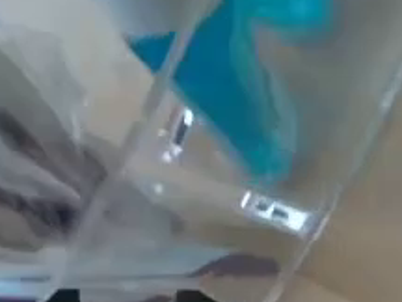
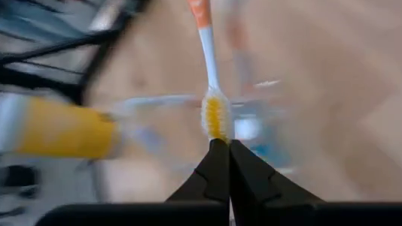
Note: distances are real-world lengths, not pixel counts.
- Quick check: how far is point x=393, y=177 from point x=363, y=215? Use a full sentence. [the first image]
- Measured in 3D, the distance from point x=393, y=177 to point x=363, y=215 is 0.4 inches.
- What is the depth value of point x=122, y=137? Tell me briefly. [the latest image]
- The camera's distance to point x=122, y=137 comes out to 20.7 inches.
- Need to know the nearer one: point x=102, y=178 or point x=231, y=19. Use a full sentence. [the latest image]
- Between point x=102, y=178 and point x=231, y=19, the one closer to the camera is point x=231, y=19.
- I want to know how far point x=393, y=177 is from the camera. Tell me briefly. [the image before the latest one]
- The photo places point x=393, y=177 at a depth of 6.1 inches.
